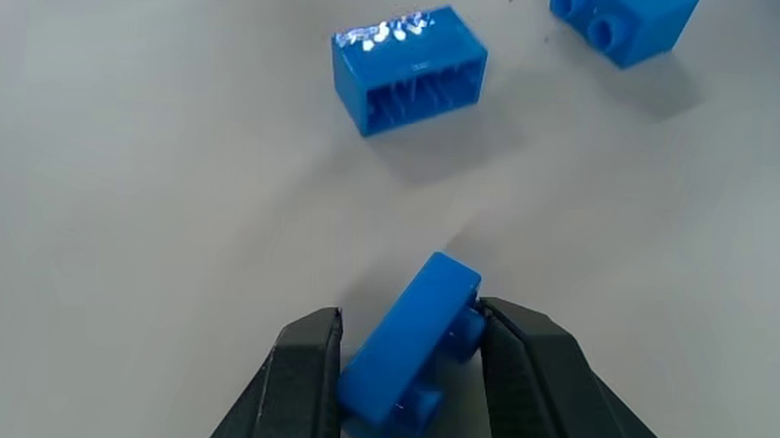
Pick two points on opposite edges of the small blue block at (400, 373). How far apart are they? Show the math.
Actual span: about 3.5 cm
Opposite edges: (360, 436), (469, 267)
Apparent span = sqrt((469 - 360)^2 + (436 - 267)^2) = 201 px
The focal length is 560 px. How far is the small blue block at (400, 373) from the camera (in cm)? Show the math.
Depth = focal length * actual span / apparent span = 560 * 3.5 / 201 = 9.8 cm
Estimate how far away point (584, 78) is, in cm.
15.2
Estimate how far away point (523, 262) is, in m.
0.12
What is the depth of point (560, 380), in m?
0.07
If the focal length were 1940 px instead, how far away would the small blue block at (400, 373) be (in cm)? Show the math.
Depth = focal length * actual span / apparent span = 1940 * 3.5 / 201 = 33.8 cm
